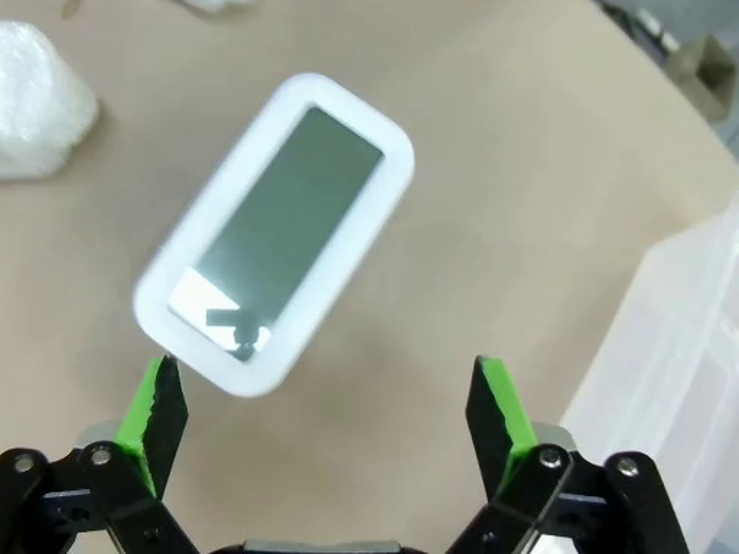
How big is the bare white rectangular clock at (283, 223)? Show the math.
True size ≈ 13.4 cm
Endpoints: (188, 363), (366, 102)
Apparent size = √((366 - 188)² + (363 - 102)²) = 316 px
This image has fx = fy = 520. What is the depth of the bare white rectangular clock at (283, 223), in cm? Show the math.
Depth = focal length × true size / apparent size = 520 × 13.4 / 316 = 22.1 cm
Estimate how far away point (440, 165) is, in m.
0.273
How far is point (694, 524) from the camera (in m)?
0.250
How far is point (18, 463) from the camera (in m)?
0.087
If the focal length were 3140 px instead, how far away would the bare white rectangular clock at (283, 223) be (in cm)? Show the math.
Depth = focal length × true size / apparent size = 3140 × 13.4 / 316 = 133.2 cm
